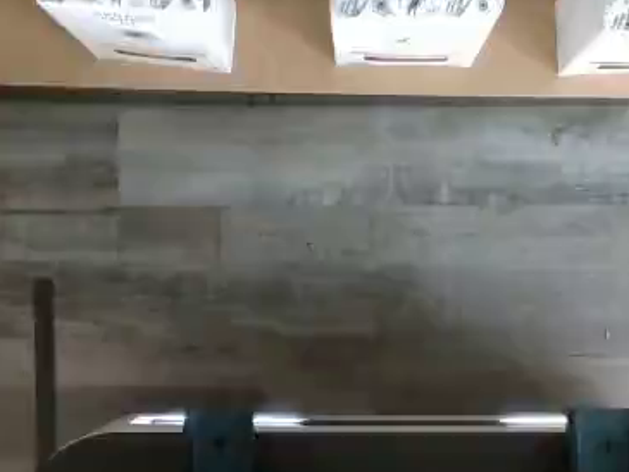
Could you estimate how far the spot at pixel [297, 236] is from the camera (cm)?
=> About 98.9 centimetres.
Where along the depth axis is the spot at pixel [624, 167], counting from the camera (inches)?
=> About 38.6 inches.
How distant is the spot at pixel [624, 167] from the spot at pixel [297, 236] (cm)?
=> About 31.6 centimetres.
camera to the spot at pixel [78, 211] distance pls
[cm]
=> About 99.9 centimetres.
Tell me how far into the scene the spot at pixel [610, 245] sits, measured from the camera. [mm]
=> About 978 millimetres.
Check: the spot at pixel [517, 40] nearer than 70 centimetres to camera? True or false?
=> False.
